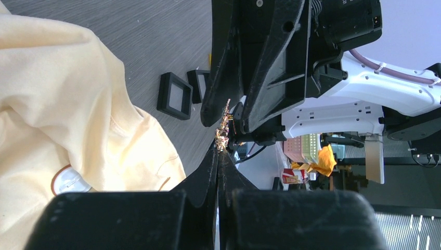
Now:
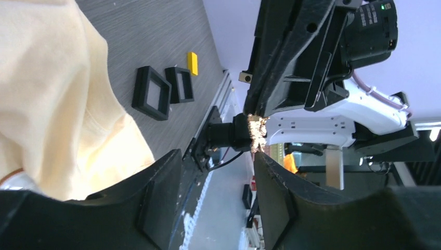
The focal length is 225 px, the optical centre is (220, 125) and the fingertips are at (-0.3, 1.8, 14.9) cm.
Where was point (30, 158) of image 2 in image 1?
[73, 157]
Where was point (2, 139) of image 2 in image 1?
[54, 144]
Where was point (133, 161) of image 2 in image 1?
[159, 156]
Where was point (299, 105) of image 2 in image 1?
[300, 102]
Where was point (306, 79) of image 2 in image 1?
[299, 76]
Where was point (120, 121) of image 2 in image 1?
[145, 123]
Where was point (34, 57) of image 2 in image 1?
[70, 83]
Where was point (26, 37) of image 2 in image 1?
[64, 69]
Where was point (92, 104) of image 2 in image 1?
[115, 113]
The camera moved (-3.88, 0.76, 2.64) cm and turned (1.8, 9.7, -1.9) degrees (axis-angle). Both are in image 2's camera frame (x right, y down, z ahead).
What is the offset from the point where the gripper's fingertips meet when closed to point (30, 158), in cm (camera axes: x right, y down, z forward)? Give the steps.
Same point in image 1: (73, 157)
Lens distortion: small
With the camera's turn undone = (73, 157) rotated by (-1.8, -9.7, 1.9) degrees = (9, 163)
Disparity in x = 9 − 30 = -21 px
Pixels from centre = 9 − 220 = -211 px
Depth = (focal length × move right − pixels from centre × move ahead) ÷ disparity = (225 × (-3.88) − (-211) × 2.64) ÷ (-21) = (-873 − (-557.04)) ÷ (-21) = -315.96 ÷ (-21) = 15.0 cm
Right of the camera = (x − centre x) × depth ÷ focal length = (30 − 220) × 15.0 ÷ 225 = -12.7 cm
Down from the camera = (y − centre y) × depth ÷ focal length = (158 − 125) × 15.0 ÷ 225 = 2.2 cm
Offset = (right, down, depth) − fingertips = (-12.7, 2.2, 15.0) − (-0.3, 1.8, 14.9) = (-12.4, 0.4, 0.1) cm
Would the fingertips close on that exact spot? no
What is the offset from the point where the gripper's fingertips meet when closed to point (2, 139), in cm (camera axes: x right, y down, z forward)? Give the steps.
Same point in image 1: (54, 144)
Lens distortion: small
With the camera's turn undone = (54, 144) rotated by (-1.8, -9.7, 1.9) degrees = (-15, 148)
Disparity in x = -15 − 2 = -17 px
Pixels from centre = -15 − 220 = -235 px
Depth = (focal length × move right − pixels from centre × move ahead) ÷ disparity = (225 × (-3.88) − (-235) × 2.64) ÷ (-17) = (-873 − (-620.4)) ÷ (-17) = -252.6 ÷ (-17) = 14.9 cm
Right of the camera ≈ -14.6 cm
Down from the camera ≈ 0.9 cm
Offset = (right, down, depth) − fingertips = (-14.6, 0.9, 14.9) − (-0.3, 1.8, 14.9) = (-14.3, -0.9, 0.0) cm
Would the fingertips close on that exact spot? no
